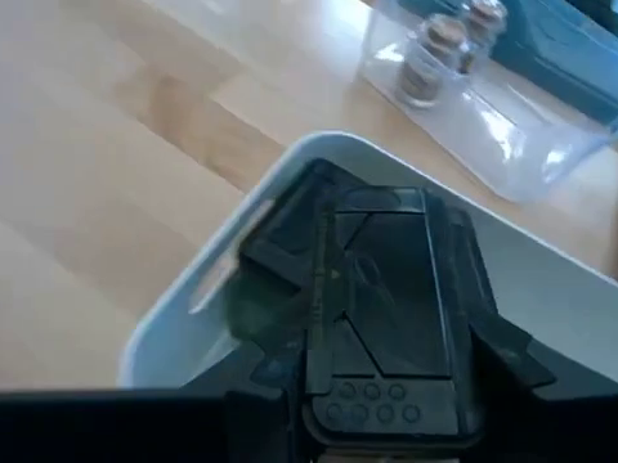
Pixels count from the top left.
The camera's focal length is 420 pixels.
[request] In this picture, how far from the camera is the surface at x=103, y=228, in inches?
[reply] approx. 9.1 inches
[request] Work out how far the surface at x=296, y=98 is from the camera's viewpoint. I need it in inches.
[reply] approx. 12.4 inches
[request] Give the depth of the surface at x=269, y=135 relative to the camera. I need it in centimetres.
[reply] approx. 29.0 centimetres
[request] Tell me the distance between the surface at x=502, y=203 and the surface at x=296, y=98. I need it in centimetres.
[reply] approx. 17.4 centimetres
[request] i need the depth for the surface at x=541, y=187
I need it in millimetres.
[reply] approx. 310 millimetres
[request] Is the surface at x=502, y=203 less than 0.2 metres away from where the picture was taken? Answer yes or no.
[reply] no
